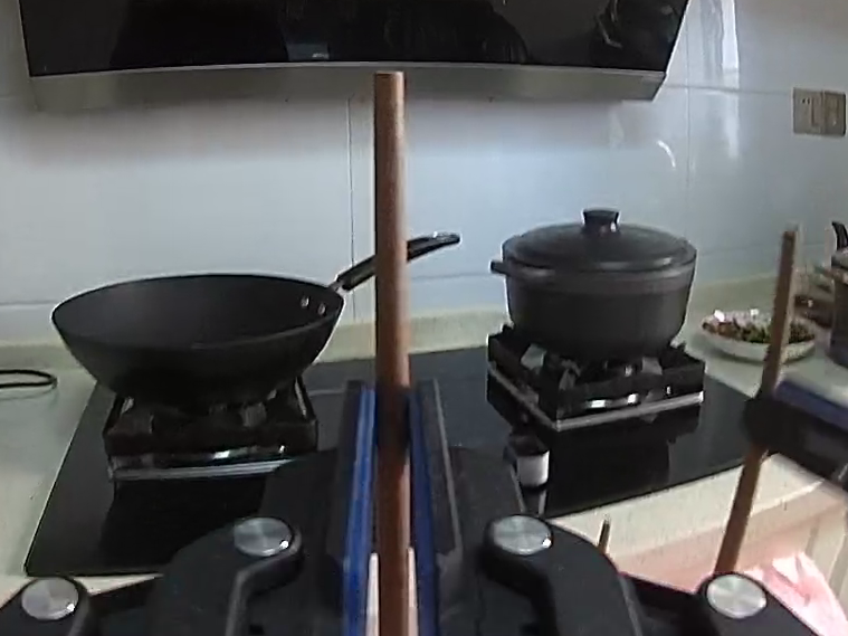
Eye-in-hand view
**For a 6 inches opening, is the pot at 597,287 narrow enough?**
No.

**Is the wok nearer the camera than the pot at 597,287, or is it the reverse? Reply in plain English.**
The wok, it seems.

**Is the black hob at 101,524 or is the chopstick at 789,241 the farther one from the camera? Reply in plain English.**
The black hob is the more distant one.

